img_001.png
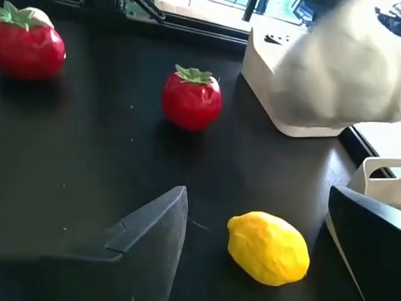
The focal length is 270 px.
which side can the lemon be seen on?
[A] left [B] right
B

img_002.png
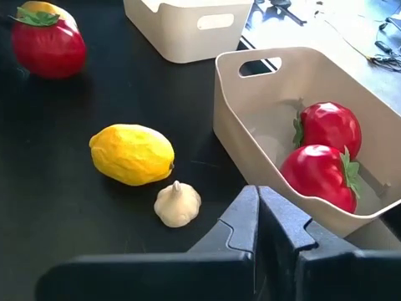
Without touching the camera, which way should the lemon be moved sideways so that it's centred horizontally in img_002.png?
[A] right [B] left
A

